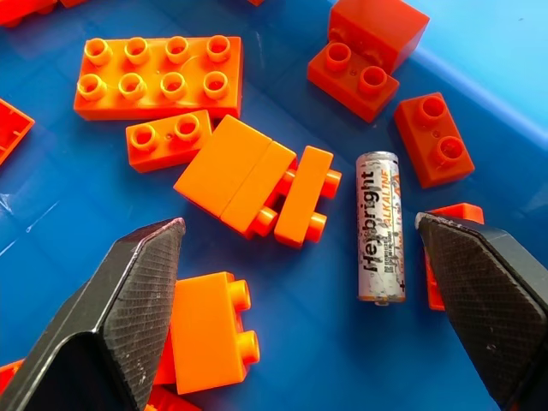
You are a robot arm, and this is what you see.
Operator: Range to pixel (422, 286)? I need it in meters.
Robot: around 0.11 m
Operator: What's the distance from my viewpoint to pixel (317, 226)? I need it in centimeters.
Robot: around 11 cm
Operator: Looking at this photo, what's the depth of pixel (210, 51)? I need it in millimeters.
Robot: around 124 mm
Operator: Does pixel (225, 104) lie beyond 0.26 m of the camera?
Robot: no
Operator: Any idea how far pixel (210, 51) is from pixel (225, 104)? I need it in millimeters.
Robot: around 21 mm
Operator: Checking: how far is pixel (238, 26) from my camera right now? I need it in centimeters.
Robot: around 14 cm
